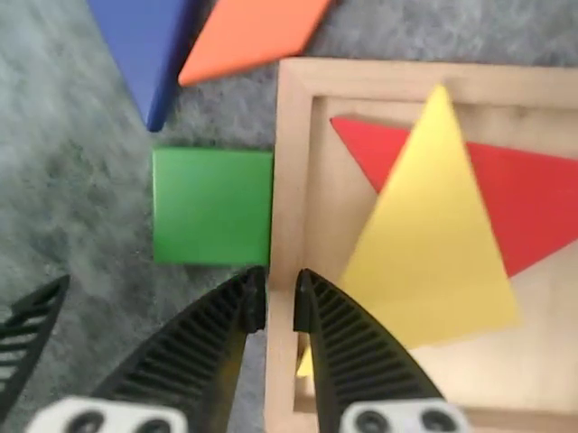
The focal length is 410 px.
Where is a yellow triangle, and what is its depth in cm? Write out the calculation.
Pixel: (424, 270)
Endpoints: (357, 243), (482, 203)
Span in pixels = sqrt((482 - 357)**2 + (243 - 203)**2) = 131 px
Real span ~ 3.5 cm
Depth = focal length * real span / span in pixels = 410 * 3.5 / 131 = 11.0 cm
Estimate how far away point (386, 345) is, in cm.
9.3
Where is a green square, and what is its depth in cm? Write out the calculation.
Pixel: (211, 193)
Endpoints: (153, 205), (270, 205)
Span in pixels = 270 - 153 = 117 px
Real span ~ 3.5 cm
Depth = focal length * real span / span in pixels = 410 * 3.5 / 117 = 12.3 cm
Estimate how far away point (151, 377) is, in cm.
7.8
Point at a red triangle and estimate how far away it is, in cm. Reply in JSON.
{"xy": [528, 189], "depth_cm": 11.4}
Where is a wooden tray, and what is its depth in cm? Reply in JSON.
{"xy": [512, 378], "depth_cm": 13.6}
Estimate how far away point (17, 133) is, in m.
0.130
